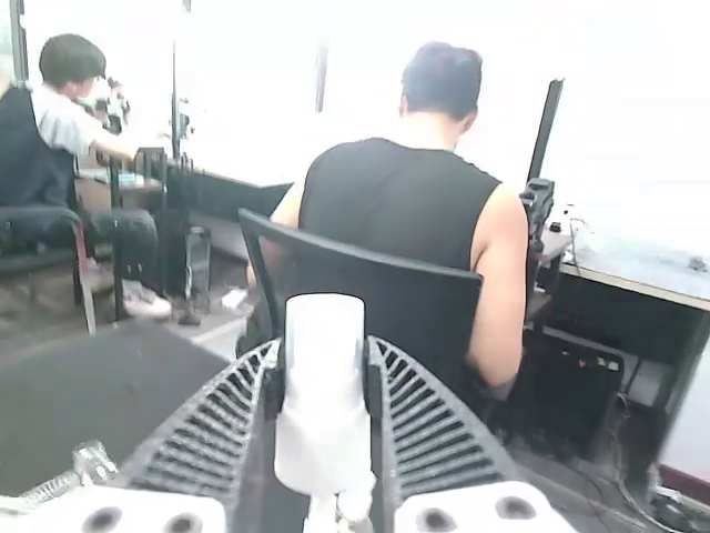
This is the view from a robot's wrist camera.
What distance separates pixel [173, 190] from the camera?
Answer:
It's 2.45m away.
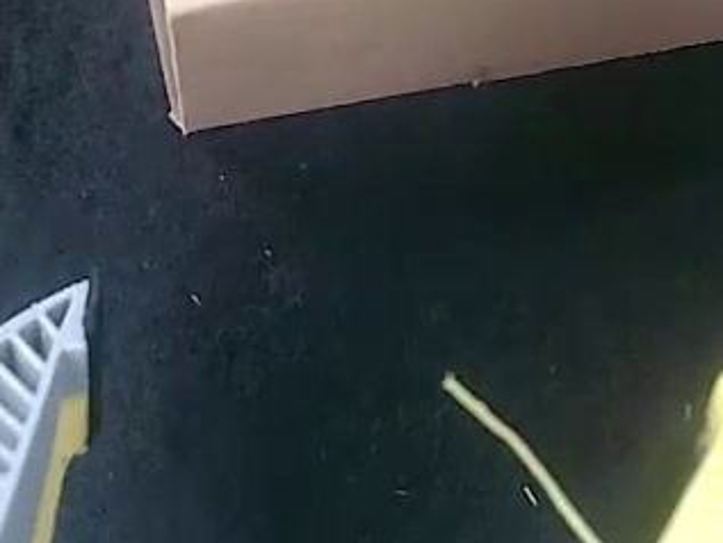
What distance separates pixel [683, 1] from the camera?
Answer:
It's 0.16m away.
